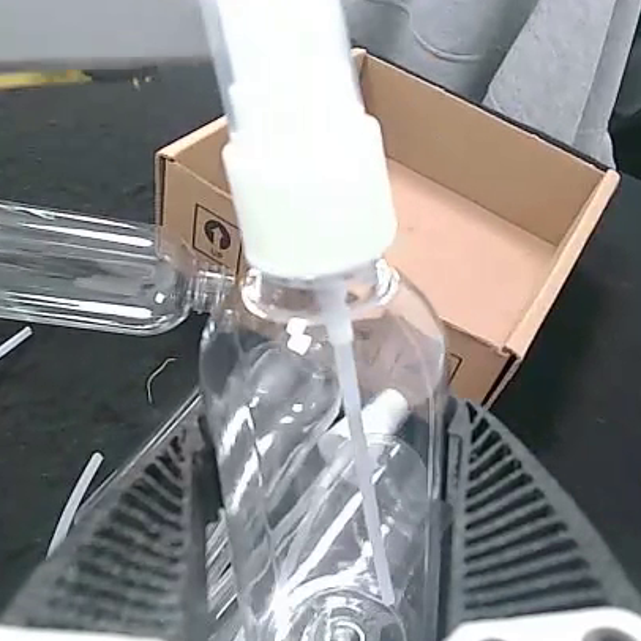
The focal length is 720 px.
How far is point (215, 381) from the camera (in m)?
0.115
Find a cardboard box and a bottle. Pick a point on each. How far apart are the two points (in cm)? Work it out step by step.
Cardboard box: pixel (501, 207), depth ≈ 38.3 cm
Bottle: pixel (10, 261), depth ≈ 25.8 cm
Offset across the image ≈ 20.4 cm
Depth offset = 38.3 - 25.8 = 12.5 cm
Straight-line distance = √(offset across the image² + depth offset²) = √(20.4² + 12.5²) = 23.9 cm
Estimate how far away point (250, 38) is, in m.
0.085
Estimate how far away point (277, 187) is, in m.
0.093
